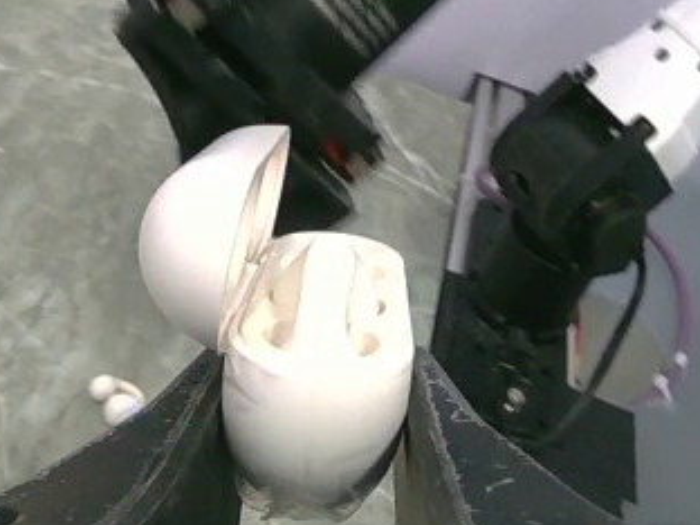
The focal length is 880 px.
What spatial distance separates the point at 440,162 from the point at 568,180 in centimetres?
23.3

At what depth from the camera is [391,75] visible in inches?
28.63

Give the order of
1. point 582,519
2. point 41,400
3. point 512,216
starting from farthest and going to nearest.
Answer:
point 512,216
point 41,400
point 582,519

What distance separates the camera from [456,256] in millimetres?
569

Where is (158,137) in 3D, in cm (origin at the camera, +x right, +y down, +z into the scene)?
(-12.5, -8.1, 57.4)

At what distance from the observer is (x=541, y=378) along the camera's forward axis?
50.0 cm

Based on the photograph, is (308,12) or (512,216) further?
(512,216)

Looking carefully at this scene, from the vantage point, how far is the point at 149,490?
0.085 metres

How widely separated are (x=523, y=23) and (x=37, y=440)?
524 mm

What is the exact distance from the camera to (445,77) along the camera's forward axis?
77.6cm

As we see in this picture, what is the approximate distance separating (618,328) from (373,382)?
452mm

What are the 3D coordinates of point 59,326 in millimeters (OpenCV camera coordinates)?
(-145, 32, 440)

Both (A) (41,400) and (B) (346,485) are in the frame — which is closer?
(B) (346,485)

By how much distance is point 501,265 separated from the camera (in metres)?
0.508

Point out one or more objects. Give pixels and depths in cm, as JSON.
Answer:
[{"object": "open case", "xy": [297, 319], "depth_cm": 10.9}]

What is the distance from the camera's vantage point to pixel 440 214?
1.986 feet

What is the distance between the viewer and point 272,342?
107mm
